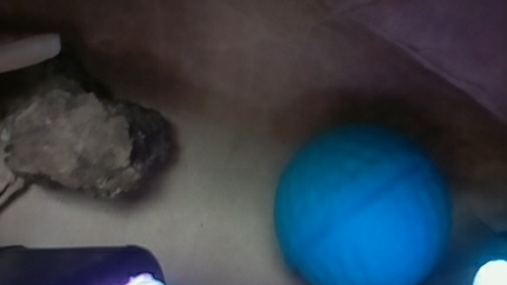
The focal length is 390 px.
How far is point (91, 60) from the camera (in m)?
0.10
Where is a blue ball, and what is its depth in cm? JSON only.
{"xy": [362, 200], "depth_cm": 8.0}
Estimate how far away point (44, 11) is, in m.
0.10
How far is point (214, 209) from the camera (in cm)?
10.8
